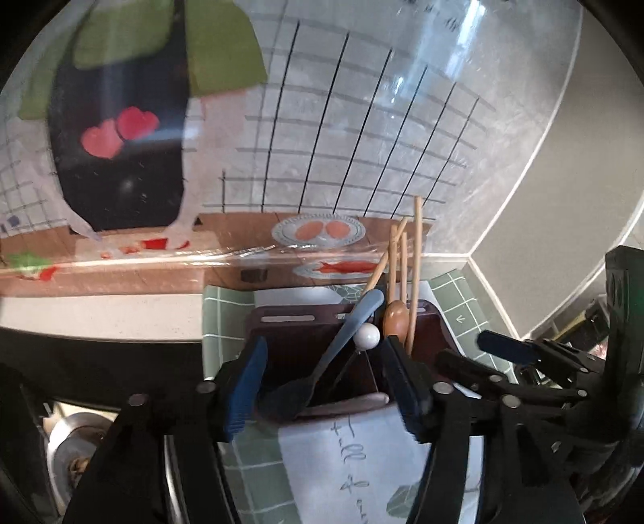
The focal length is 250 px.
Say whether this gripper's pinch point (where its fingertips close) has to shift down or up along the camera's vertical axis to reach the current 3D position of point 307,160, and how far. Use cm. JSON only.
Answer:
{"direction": "up", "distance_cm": 14.0}

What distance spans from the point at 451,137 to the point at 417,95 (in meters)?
0.07

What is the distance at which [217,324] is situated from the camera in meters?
0.27

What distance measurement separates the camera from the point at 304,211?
0.26 meters

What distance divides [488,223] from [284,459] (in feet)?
1.54

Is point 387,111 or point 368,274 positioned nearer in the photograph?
point 387,111

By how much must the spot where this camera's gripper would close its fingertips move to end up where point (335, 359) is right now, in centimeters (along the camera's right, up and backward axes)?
(1.1, -4.0, -7.4)

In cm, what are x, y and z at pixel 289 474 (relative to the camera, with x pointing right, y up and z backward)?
(-3.4, -20.2, -18.5)

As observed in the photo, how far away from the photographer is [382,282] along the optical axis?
0.677 feet

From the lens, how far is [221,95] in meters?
0.15

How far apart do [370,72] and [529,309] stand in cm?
40.1

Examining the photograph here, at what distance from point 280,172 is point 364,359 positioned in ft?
0.61

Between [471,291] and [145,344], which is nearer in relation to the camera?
[145,344]

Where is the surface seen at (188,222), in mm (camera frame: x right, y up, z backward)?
(-142, 53, -231)

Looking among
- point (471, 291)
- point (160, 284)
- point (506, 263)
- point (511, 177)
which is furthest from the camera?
point (471, 291)

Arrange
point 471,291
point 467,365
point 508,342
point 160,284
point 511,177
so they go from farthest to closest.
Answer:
point 471,291, point 511,177, point 160,284, point 508,342, point 467,365

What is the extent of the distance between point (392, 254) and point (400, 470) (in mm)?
242

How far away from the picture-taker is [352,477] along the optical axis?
194 millimetres

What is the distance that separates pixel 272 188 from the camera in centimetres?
23.1

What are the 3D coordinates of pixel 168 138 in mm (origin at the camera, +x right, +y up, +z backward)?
(-132, 114, -158)

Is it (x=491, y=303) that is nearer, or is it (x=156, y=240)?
(x=156, y=240)

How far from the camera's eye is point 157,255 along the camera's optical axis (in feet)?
0.81

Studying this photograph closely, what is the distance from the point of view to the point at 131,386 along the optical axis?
190 millimetres

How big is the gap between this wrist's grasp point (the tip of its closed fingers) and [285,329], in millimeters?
66

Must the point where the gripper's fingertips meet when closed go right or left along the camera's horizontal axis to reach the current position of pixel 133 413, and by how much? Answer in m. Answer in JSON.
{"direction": "left", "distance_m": 0.065}

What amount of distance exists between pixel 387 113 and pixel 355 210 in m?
0.12

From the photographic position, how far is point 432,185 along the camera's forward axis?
275 mm
